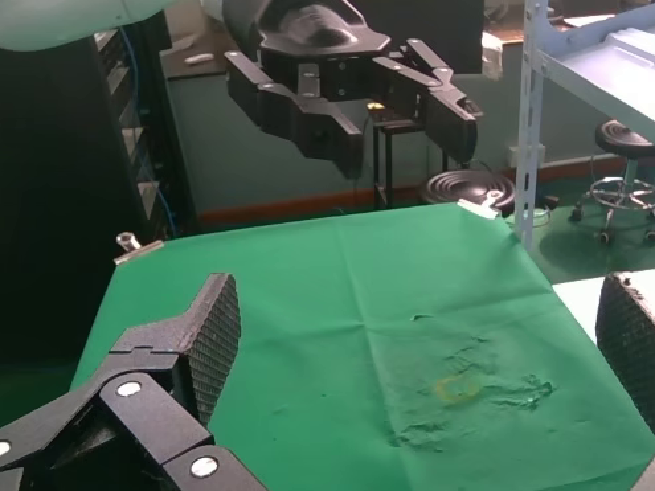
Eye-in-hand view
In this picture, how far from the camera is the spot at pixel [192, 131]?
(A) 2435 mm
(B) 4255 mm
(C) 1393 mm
(A)

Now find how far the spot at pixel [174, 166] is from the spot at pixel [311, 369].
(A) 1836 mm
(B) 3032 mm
(A)

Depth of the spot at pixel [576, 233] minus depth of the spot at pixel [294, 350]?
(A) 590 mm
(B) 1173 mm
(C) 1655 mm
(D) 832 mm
(C)

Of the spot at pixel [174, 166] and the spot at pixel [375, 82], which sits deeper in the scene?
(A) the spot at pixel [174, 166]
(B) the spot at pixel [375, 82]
(A)

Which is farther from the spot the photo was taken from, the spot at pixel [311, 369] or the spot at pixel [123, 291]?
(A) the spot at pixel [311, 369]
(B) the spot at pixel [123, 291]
(B)

